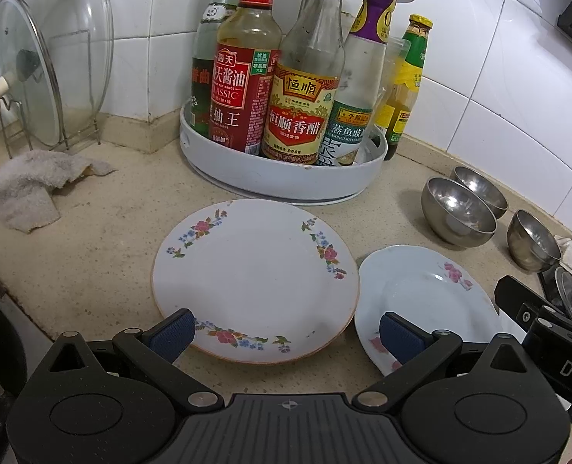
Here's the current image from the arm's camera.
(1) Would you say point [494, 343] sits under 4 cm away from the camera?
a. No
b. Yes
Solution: a.
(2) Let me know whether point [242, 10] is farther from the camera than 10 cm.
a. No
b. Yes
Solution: b.
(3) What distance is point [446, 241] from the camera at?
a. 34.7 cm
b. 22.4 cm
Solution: a.
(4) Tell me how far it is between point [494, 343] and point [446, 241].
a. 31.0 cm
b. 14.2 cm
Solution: a.
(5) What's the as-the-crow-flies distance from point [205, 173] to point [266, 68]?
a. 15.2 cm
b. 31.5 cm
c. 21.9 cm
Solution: a.
